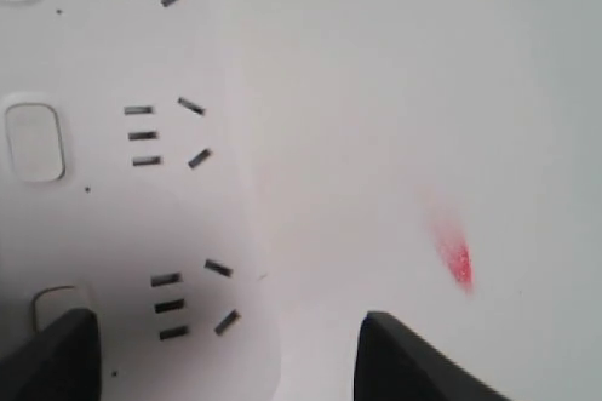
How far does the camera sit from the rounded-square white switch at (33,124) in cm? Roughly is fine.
approximately 13 centimeters
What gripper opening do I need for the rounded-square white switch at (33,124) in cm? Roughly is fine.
approximately 1 centimeter
